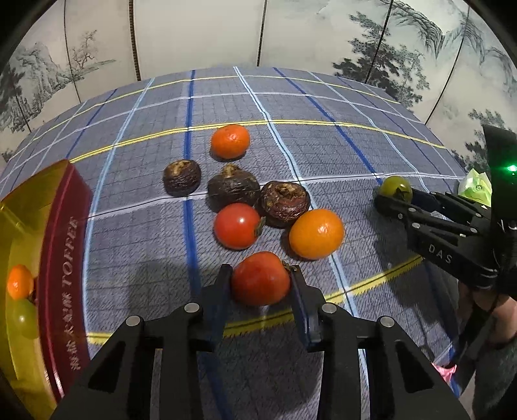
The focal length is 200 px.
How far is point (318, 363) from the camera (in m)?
0.101
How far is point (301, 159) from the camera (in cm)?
20.2
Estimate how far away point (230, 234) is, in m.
0.124
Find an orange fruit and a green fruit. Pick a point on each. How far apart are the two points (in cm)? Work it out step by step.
Orange fruit: at (316, 234), depth ≈ 12.0 cm
Green fruit: at (397, 187), depth ≈ 15.7 cm
Offset across the image ≈ 10.6 cm
Depth offset = 15.7 − 12.0 = 3.7 cm
Total distance = √(offset across the image² + depth offset²) = √(10.6² + 3.7²) = 11.2 cm
